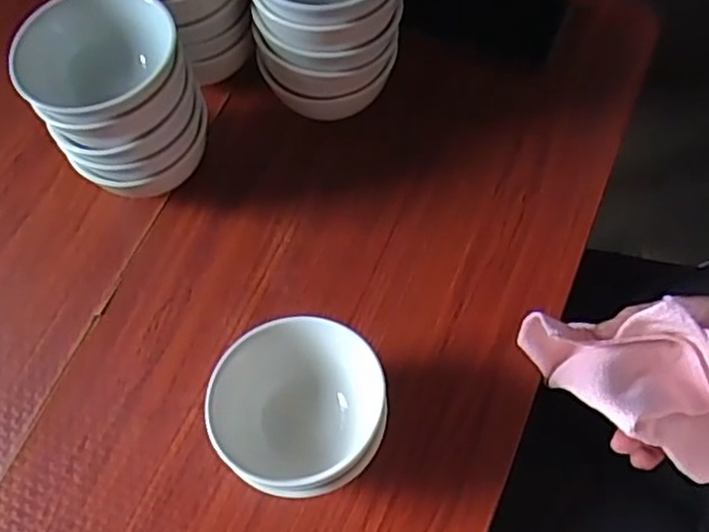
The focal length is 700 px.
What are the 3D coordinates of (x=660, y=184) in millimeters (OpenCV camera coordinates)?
(478, -127, 1113)

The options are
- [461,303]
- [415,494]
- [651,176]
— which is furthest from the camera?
[651,176]

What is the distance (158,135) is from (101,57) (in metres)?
0.059

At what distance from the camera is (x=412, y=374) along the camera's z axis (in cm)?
45.2

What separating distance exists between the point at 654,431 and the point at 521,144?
0.235 meters

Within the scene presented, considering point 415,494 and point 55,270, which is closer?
point 415,494

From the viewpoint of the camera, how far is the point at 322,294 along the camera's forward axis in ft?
1.561

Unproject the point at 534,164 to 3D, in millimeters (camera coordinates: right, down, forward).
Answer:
(132, -75, 523)

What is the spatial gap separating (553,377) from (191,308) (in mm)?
245

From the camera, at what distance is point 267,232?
502 millimetres

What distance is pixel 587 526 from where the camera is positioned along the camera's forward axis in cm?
45.3

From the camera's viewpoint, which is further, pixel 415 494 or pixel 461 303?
pixel 461 303

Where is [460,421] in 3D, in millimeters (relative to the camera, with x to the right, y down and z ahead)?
(67, 99, 443)

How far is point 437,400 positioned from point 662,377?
142 mm

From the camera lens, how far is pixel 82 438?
17.34 inches

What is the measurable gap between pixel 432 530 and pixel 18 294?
12.60 inches

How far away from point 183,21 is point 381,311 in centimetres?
22.8

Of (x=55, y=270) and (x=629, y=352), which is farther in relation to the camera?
(x=55, y=270)

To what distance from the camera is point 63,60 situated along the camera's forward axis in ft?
1.405

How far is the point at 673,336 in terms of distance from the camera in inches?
17.04

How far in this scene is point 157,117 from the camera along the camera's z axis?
43.6 centimetres

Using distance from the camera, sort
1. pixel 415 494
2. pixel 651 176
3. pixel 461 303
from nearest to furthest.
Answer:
pixel 415 494
pixel 461 303
pixel 651 176

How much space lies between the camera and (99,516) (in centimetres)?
42.2
